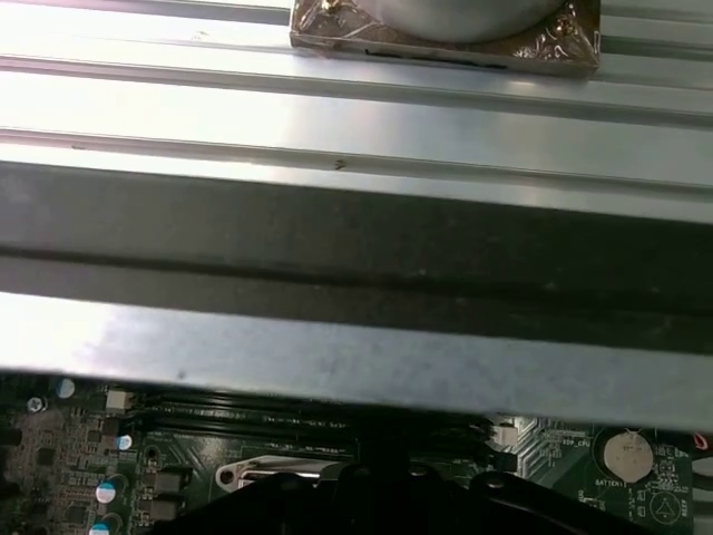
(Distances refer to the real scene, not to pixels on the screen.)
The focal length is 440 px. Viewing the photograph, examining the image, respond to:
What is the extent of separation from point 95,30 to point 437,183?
0.20 metres

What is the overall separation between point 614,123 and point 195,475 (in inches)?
10.15

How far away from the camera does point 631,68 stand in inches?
9.03

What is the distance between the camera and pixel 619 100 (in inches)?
8.93

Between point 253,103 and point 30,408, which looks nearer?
point 30,408

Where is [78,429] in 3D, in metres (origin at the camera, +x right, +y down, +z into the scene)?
(-0.113, 0.065, 0.180)

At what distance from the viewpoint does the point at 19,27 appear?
229 millimetres

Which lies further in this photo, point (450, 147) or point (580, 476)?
point (450, 147)

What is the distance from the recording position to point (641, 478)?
0.18 m

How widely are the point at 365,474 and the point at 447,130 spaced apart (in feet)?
0.57

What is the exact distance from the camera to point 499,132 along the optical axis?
0.22m

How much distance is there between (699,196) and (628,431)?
5.14 inches

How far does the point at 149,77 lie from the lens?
0.743 feet

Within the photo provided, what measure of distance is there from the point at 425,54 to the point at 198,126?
121mm

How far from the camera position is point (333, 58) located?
0.753 ft

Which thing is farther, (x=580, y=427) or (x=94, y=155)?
(x=94, y=155)

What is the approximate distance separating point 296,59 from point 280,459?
19.3cm

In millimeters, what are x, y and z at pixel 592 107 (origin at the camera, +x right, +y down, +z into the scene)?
(123, -85, 226)

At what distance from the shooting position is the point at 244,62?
22.9cm

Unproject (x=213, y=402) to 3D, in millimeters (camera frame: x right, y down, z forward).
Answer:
(-57, 53, 180)

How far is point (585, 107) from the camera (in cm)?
22.6
